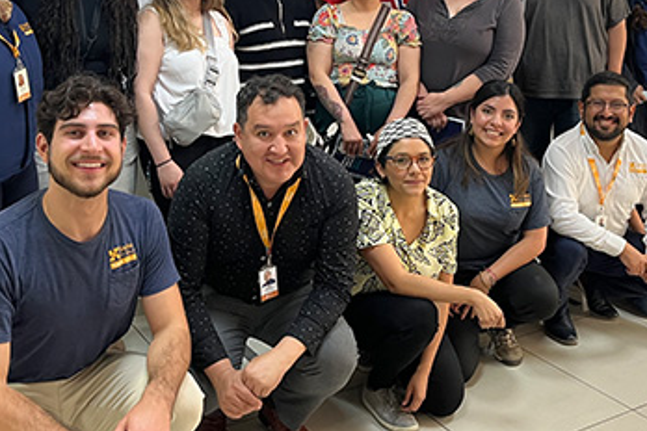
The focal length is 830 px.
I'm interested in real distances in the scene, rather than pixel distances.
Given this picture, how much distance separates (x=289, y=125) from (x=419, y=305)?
75cm

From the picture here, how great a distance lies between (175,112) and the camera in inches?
115

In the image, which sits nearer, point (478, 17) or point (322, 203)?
point (322, 203)

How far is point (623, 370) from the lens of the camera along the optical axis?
317cm

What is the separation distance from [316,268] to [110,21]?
3.68ft

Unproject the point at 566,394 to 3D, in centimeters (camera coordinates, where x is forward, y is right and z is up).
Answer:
(299, 87, -64)

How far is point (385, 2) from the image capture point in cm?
345

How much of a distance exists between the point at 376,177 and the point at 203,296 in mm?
748

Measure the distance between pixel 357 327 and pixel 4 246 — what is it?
3.86 feet

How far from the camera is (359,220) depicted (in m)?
2.62

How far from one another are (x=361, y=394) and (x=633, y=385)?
3.28 feet

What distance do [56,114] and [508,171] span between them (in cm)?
166

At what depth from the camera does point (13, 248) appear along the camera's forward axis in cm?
199

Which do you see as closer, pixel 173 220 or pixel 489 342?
pixel 173 220

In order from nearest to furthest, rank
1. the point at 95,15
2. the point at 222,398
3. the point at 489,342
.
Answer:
the point at 222,398 → the point at 95,15 → the point at 489,342

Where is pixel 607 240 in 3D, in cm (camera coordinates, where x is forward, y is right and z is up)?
(325, 111, -10)

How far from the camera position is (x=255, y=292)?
101 inches

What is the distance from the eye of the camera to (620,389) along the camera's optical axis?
3.03 metres

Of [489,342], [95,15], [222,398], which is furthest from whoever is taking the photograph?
[489,342]

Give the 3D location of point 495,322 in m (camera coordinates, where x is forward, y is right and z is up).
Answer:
(2.77, 0.57, -0.35)

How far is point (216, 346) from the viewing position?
2.39m

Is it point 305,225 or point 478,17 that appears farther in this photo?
point 478,17

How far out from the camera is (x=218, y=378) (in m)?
2.35
